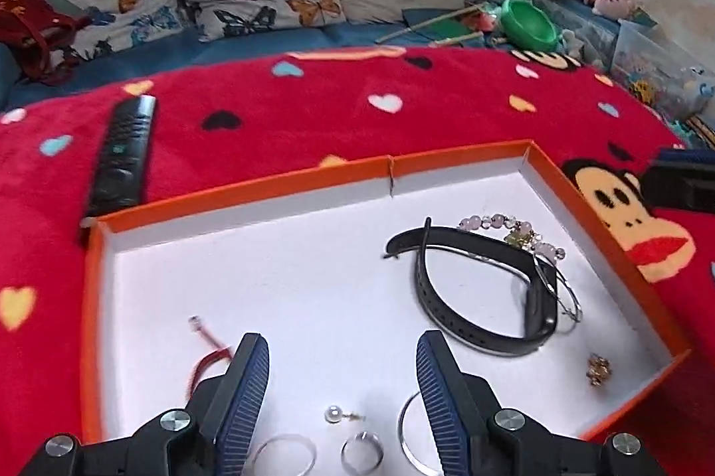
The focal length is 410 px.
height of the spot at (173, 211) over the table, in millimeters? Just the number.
20
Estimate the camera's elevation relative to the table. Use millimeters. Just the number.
185
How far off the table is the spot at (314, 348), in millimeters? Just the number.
0
